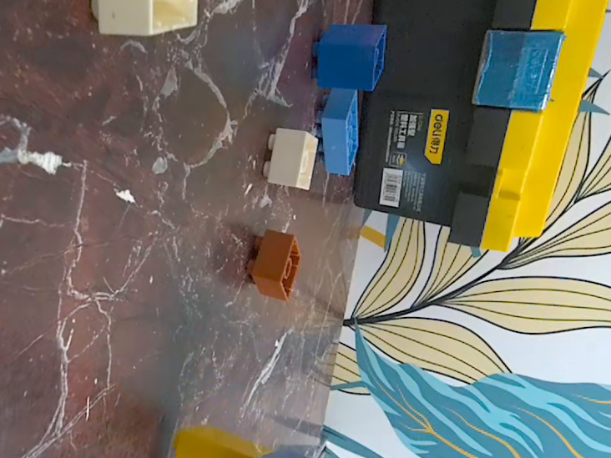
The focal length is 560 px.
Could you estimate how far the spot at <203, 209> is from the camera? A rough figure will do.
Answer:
282 mm
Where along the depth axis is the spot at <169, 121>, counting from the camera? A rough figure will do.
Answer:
231 mm
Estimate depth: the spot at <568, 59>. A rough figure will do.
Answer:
583 mm
